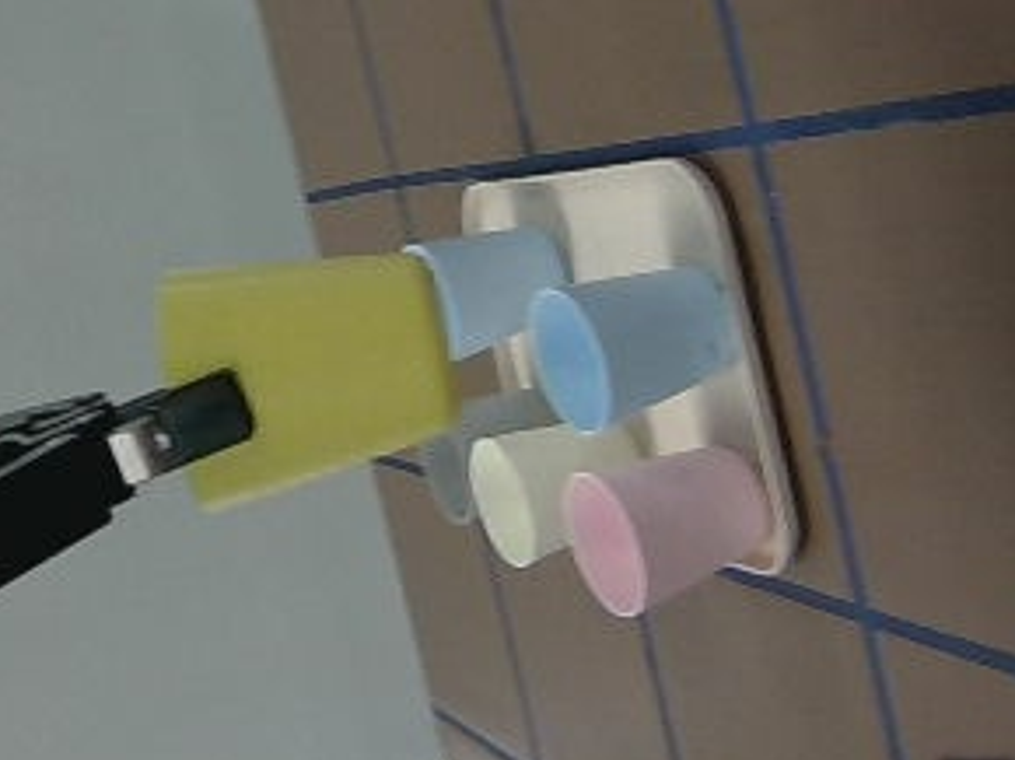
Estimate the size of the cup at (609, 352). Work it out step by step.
True size ~ 10.2 cm
Endpoints: (538, 364), (735, 332)
Size in the image = sqrt((735 - 538)**2 + (364 - 332)**2) = 200 px
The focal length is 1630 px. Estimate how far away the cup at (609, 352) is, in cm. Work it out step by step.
Distance = focal length * true size / size in the image = 1630 * 10.2 / 200 = 83.1 cm
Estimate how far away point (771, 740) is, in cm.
89.7
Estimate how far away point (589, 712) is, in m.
1.13
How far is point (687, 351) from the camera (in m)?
0.80
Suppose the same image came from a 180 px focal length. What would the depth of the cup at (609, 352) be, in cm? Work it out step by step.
Distance = focal length * true size / size in the image = 180 * 10.2 / 200 = 9.2 cm
